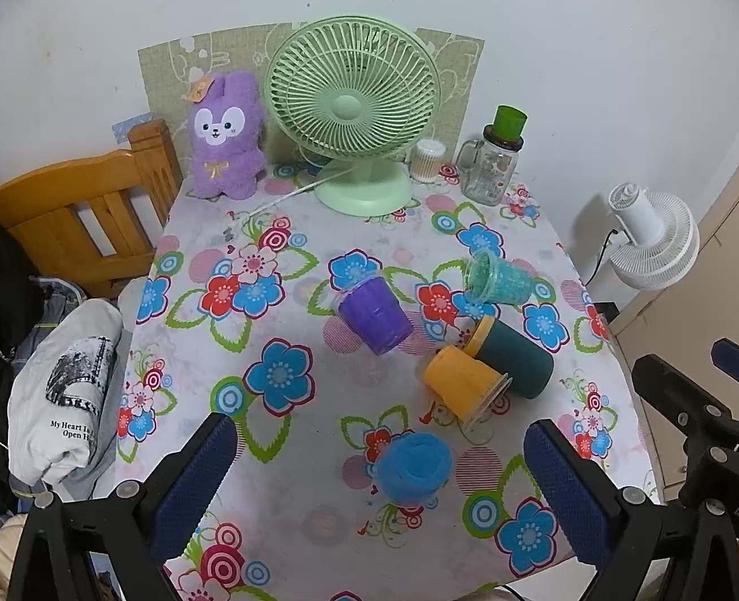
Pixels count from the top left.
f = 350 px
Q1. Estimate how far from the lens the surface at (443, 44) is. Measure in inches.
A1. 19

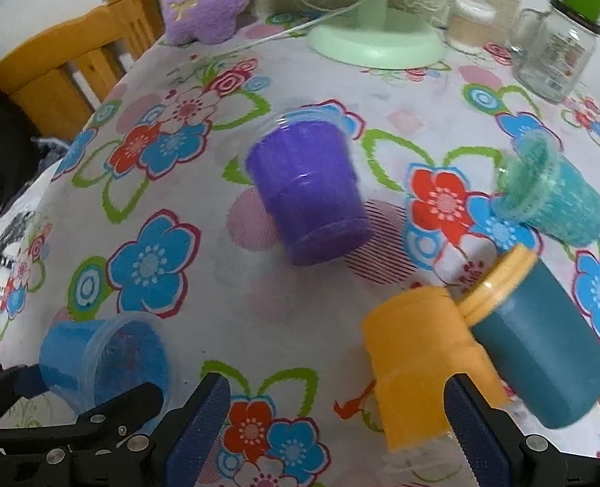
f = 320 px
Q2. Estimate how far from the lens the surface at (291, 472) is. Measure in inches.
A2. 6

